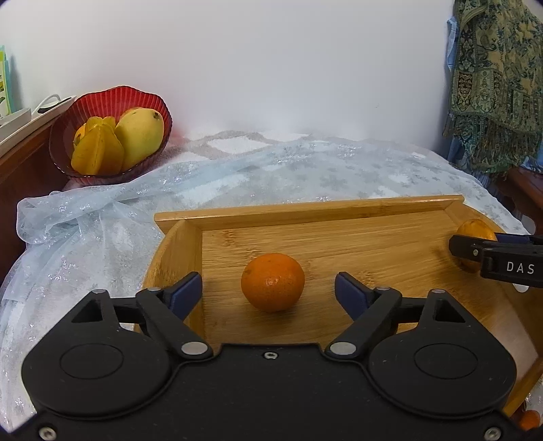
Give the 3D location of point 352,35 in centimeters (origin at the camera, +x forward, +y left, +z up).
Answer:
(42.3, -17.6, 38.2)

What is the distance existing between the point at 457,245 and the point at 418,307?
5.41 inches

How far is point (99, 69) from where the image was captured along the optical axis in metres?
0.369

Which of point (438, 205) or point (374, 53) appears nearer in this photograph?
point (438, 205)

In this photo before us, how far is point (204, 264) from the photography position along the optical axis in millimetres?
195

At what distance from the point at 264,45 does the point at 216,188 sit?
330 millimetres

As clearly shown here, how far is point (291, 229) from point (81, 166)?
29.1 cm

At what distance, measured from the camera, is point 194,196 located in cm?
28.1

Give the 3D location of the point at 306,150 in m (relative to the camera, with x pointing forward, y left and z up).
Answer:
(0.414, -0.061, 0.106)

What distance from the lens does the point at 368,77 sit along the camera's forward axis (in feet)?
1.602

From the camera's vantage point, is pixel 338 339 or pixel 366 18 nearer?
pixel 338 339

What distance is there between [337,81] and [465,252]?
1.504 ft

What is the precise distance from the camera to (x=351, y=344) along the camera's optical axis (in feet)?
0.203

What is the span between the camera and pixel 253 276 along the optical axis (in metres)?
0.153

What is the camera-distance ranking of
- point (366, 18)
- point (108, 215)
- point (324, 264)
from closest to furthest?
point (324, 264)
point (108, 215)
point (366, 18)

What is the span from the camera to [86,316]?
2.79 inches

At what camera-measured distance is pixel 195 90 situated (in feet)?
1.485

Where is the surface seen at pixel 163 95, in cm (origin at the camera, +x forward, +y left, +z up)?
(44.4, 21.7, 24.0)

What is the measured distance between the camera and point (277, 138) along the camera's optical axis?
0.499 metres

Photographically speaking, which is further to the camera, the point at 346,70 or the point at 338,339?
the point at 346,70

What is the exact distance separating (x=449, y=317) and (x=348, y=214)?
17.8 centimetres

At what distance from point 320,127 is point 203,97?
0.268m

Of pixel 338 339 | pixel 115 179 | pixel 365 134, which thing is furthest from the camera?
pixel 365 134
